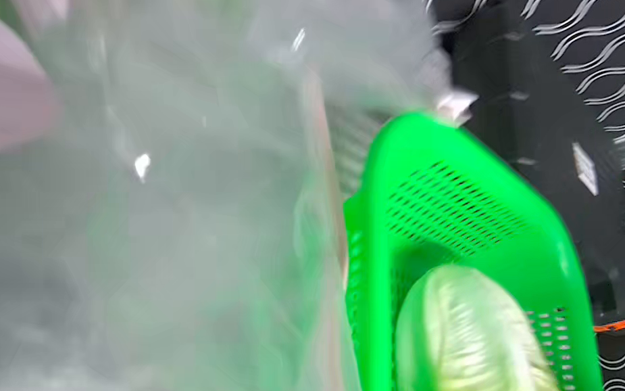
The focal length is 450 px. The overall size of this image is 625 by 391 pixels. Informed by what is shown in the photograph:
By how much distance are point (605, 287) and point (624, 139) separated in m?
0.287

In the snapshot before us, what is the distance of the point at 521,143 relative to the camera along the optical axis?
41.1cm

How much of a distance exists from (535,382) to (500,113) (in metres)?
0.252

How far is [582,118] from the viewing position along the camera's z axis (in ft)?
1.908

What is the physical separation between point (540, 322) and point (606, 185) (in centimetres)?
32.6

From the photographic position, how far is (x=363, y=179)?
22.7 cm

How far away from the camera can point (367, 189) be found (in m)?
0.223

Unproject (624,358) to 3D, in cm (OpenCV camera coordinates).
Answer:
(45.5, 22.1, 59.7)

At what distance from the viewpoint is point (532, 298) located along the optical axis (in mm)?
361

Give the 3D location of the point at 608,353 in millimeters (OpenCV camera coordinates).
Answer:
(444, 220, 617)

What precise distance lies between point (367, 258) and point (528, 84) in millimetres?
345

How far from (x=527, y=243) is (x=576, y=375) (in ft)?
0.344

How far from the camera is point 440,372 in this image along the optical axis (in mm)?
272

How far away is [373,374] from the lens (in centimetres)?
18.4

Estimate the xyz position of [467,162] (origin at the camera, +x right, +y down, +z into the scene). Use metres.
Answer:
(0.099, -0.019, 0.282)

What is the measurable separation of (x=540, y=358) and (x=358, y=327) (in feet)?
0.518

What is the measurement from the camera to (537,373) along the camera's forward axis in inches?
10.44

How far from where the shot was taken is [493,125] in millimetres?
429
